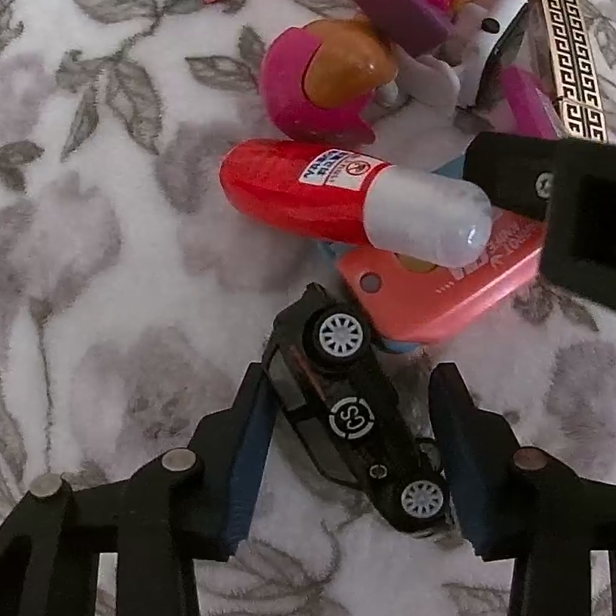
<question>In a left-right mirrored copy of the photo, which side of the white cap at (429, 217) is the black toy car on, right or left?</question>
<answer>right</answer>
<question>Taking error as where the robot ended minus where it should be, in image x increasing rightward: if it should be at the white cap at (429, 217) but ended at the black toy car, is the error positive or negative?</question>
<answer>negative</answer>
